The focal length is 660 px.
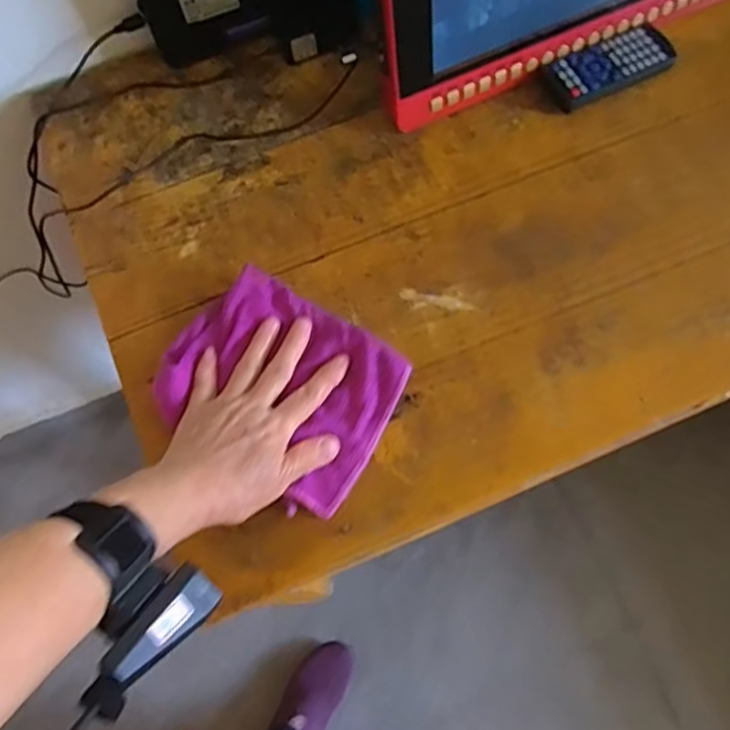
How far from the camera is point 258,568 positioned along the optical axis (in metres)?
0.447

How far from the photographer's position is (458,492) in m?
0.457

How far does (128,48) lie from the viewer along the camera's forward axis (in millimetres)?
603

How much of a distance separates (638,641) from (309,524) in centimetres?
87.3

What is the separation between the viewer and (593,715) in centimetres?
104.9

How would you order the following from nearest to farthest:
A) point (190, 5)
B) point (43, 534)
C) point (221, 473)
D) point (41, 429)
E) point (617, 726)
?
point (43, 534) → point (221, 473) → point (190, 5) → point (617, 726) → point (41, 429)

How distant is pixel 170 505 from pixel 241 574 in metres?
0.096

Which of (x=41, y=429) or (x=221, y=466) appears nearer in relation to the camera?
(x=221, y=466)

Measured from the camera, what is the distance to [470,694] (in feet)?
3.407

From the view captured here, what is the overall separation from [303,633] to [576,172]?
0.848 m

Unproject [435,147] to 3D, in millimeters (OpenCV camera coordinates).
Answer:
(60, -184, 555)

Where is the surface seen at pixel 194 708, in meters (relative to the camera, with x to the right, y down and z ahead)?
(-0.269, 0.541, 1.033)

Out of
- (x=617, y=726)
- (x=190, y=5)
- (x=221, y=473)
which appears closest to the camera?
(x=221, y=473)

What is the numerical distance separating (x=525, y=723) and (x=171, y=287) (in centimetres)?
90.0

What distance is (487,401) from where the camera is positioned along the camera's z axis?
1.575 ft

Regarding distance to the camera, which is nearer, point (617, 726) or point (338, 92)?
point (338, 92)

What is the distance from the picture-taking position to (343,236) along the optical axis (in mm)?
532

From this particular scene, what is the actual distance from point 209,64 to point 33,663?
502 millimetres

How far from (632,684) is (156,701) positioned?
0.769m

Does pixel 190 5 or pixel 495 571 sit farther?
pixel 495 571

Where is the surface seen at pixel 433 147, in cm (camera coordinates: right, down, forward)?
(5.8, -18.4, 55.5)

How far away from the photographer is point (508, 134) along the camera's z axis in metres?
0.556

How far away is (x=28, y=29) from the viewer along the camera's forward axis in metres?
0.709
